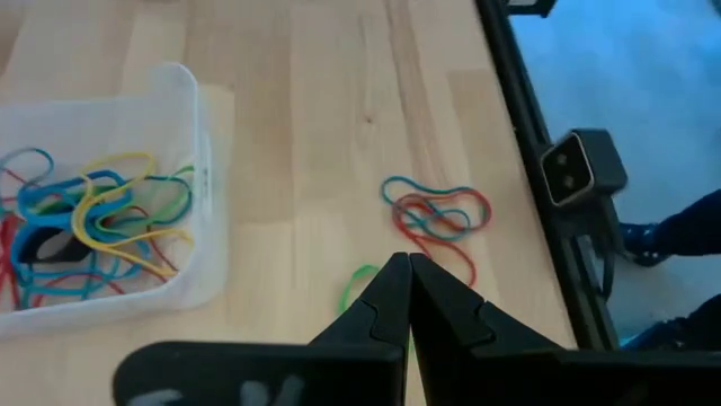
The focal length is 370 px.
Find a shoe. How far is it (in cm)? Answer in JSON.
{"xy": [637, 232], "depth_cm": 108.8}
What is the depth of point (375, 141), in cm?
29.7
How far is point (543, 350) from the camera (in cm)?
5.4
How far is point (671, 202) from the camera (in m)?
1.198
